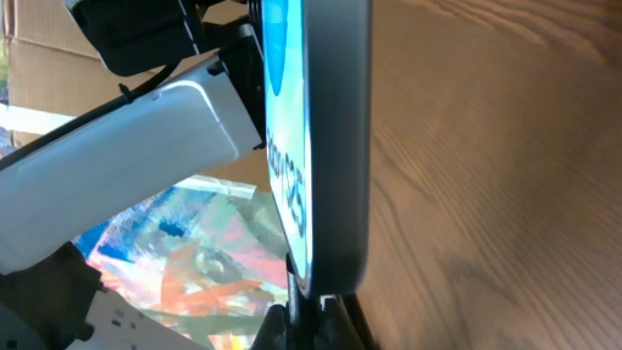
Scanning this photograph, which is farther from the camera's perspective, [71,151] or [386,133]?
[386,133]

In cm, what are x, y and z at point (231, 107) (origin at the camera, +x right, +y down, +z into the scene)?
(-4.5, -3.8, 22.2)

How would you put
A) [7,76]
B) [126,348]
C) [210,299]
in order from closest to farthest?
[126,348] < [7,76] < [210,299]

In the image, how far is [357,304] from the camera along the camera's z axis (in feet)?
1.85

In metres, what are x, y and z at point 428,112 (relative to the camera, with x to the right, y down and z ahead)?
(0.143, -0.075, 0.490)

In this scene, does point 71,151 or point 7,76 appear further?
point 7,76

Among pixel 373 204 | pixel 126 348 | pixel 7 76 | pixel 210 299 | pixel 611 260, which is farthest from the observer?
pixel 210 299

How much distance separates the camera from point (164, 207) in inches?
36.13

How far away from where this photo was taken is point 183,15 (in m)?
0.20

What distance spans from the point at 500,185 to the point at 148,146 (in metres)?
0.30

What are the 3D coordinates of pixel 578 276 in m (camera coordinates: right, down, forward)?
(0.185, 0.070, 0.278)

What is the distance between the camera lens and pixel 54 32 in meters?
0.66

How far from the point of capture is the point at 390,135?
22.41 inches

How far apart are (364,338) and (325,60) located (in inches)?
21.28

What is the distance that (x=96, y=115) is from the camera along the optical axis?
9.24 inches

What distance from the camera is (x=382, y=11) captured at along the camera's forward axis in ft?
2.23

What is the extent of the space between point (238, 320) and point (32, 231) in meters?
0.99

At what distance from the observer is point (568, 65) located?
319 mm

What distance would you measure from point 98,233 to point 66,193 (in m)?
0.80

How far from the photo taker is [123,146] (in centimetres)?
22.2

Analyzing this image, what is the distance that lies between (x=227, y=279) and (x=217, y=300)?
0.08m

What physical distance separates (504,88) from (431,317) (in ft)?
0.78
